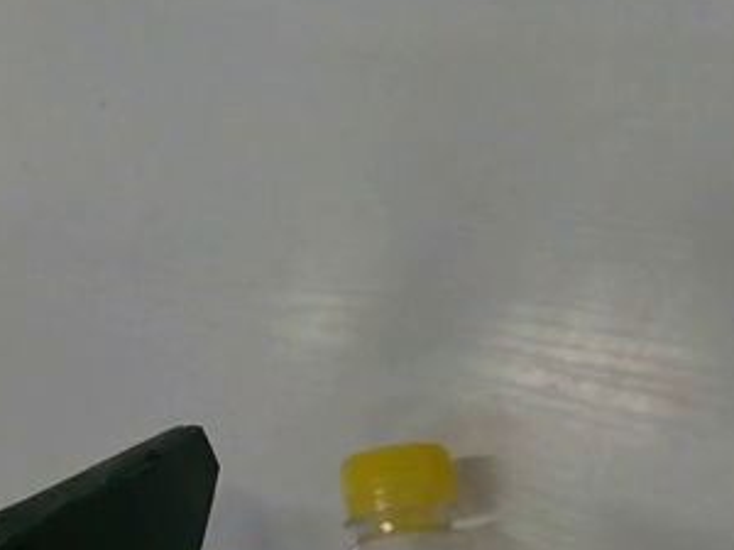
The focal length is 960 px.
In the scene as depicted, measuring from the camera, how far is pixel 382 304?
12.33 inches

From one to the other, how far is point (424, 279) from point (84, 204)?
14.6cm

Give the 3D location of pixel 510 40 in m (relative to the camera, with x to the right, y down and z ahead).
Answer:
(0.046, -0.075, 0.309)

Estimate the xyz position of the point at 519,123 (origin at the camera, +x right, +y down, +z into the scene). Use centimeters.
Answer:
(4.8, -4.8, 30.2)

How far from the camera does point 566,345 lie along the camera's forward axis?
281 millimetres

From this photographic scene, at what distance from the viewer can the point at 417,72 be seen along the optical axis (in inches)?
12.73

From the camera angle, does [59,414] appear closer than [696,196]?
No

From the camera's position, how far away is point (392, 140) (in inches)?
12.71

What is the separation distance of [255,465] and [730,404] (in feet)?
0.512

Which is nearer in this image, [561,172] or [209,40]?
[561,172]

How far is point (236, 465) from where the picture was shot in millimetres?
328

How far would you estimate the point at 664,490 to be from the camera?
259mm

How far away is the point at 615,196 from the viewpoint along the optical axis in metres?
0.282

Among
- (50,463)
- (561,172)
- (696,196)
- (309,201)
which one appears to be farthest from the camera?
(50,463)

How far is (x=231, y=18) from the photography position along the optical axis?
1.197ft

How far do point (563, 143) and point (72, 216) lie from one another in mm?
193

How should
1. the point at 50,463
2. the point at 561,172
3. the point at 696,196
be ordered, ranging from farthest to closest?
the point at 50,463 → the point at 561,172 → the point at 696,196

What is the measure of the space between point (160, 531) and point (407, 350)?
0.177 meters

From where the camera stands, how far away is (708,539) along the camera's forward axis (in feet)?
0.823

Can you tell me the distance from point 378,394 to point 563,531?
0.074 metres

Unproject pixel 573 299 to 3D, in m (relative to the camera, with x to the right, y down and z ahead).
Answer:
(0.062, 0.007, 0.283)

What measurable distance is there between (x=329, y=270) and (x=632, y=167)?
106 mm

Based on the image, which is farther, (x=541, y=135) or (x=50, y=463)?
(x=50, y=463)
